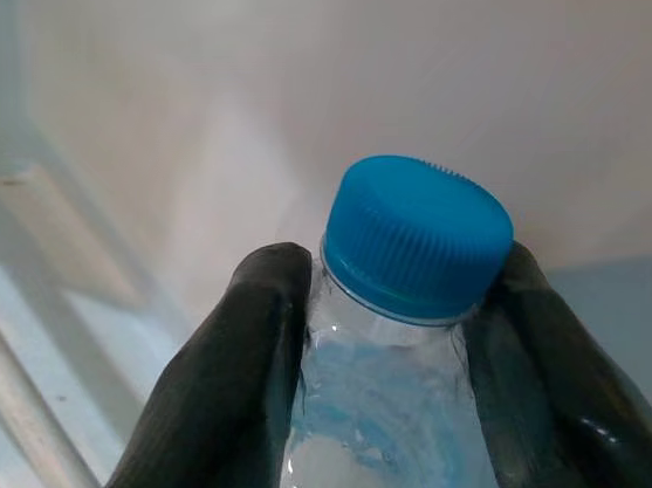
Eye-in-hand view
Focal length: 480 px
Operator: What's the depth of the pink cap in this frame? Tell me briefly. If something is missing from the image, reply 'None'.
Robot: None
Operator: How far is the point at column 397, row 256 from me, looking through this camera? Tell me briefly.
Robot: The camera is 7.0 centimetres from the point at column 397, row 256.
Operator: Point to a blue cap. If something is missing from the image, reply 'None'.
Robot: column 416, row 247
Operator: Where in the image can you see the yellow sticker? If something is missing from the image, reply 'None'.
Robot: None
